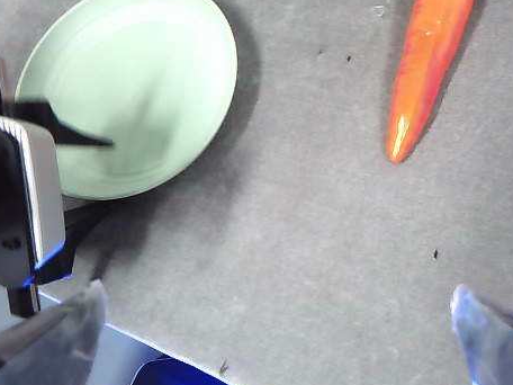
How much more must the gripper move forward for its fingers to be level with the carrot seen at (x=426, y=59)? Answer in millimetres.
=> Along the gripper's pointing direction, the carrot seen at (x=426, y=59) lies ahead of the fingertips by 238 mm.
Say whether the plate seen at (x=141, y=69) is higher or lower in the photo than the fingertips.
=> In the photo, the plate seen at (x=141, y=69) appears higher than the fingertips.
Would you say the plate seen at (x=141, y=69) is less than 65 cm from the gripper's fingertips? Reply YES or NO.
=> YES
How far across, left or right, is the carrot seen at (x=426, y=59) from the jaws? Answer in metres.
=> The lateral move that lines the hand up with the carrot seen at (x=426, y=59) is 0.097 m to the right.
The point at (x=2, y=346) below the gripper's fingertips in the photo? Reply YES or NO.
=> YES.
